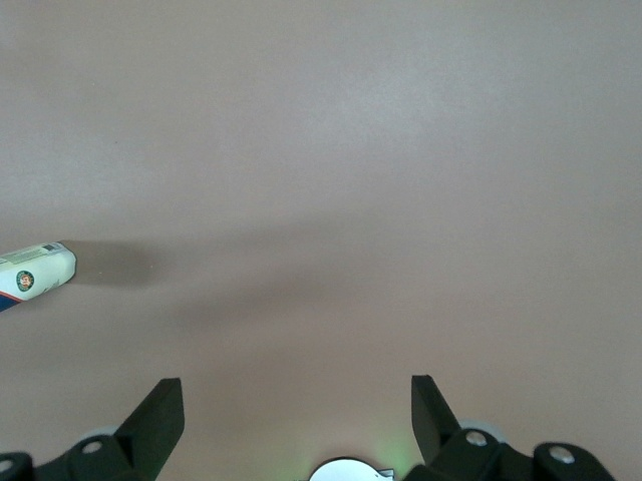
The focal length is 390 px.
quick q: pixel (66, 271) under 30 cm from the cam? Yes or no? Answer: No.
quick q: pixel (467, 163) under 24 cm from the cam? Yes or no? Answer: No.
quick q: pixel (84, 447) under 5.4 cm from the cam? Yes or no? Answer: No.
quick q: pixel (138, 247) under 100 cm from the cam? Yes or no? Answer: Yes.
quick q: pixel (311, 172) under 30 cm from the cam? Yes or no? Answer: No.
quick q: pixel (376, 304) under 30 cm from the cam? Yes or no? Answer: No.
Say the depth of pixel (71, 18). Answer: As far as I can tell, pixel (71, 18) is 57 cm from the camera.
